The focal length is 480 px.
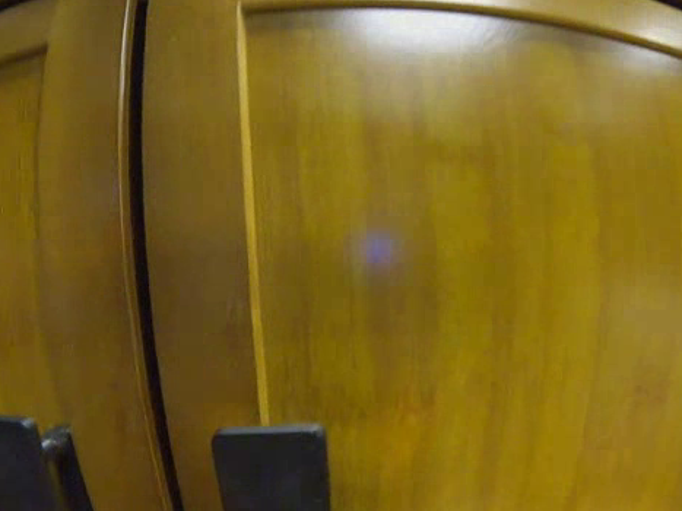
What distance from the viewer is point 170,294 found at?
0.449 ft

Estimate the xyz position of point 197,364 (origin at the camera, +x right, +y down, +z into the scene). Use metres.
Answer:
(-0.045, 0.038, 0.137)

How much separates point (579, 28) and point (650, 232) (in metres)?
0.090

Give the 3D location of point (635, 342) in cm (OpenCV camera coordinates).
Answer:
(11.0, 3.1, 14.6)

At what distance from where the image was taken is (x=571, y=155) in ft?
0.473

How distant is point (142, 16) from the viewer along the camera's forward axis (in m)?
0.140

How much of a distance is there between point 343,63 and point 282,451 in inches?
5.24

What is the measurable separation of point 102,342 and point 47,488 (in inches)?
2.26

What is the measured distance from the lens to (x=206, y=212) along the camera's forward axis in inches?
5.42

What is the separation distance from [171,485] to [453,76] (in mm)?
187

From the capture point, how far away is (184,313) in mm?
137

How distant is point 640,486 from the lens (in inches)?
5.86

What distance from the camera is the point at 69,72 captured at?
0.446ft

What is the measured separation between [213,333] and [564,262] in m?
0.117

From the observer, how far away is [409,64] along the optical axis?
0.465ft

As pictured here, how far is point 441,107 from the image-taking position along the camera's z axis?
14.2 cm

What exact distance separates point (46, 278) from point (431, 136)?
13.7 cm

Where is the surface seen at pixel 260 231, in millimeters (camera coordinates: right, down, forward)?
(-24, -9, 140)
